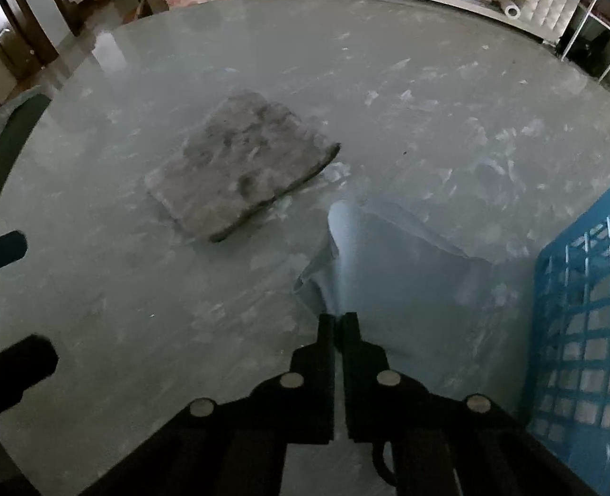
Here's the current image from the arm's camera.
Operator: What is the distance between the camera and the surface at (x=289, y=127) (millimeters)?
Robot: I'd estimate 168 mm.
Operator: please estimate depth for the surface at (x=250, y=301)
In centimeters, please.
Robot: Roughly 13.8 cm.
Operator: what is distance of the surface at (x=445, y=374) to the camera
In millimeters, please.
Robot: I'd say 116 mm.
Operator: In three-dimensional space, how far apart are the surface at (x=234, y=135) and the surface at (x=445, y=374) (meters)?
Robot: Somewhere around 0.181 m.
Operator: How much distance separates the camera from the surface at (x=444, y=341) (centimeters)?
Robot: The surface at (x=444, y=341) sits about 12.1 cm away.
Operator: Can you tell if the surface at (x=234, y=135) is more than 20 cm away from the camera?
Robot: No
